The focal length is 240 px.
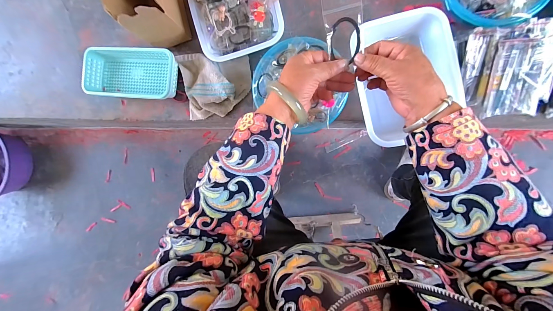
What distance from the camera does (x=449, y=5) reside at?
0.53 m

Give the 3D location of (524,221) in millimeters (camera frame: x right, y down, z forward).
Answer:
(262, 70, 249)

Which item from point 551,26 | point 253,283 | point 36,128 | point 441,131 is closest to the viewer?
point 253,283

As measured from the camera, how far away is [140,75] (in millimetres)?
686

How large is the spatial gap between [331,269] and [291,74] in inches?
9.30

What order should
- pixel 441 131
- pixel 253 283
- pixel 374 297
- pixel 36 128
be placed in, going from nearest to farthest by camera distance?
pixel 374 297 → pixel 253 283 → pixel 441 131 → pixel 36 128

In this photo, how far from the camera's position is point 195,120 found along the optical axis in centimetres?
67.4

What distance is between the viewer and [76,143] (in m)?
0.92

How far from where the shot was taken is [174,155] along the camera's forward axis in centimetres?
88.5

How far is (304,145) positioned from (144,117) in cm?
50.8

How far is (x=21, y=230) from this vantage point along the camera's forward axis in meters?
0.97

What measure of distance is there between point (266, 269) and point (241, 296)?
6.1 cm

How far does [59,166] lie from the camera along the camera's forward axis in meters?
0.92

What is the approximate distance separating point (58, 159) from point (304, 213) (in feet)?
3.19

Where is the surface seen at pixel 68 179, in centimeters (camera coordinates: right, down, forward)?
(-81.1, 9.5, 92.2)

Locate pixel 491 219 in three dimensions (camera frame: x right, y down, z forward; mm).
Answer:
(234, 70, 257)

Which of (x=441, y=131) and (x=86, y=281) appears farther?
(x=86, y=281)

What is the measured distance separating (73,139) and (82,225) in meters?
0.34

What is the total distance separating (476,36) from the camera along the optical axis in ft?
1.67

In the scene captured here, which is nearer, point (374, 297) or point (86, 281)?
point (374, 297)

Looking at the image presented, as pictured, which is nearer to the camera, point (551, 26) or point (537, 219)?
point (537, 219)

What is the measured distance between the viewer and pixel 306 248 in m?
0.28

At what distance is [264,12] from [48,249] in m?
1.22
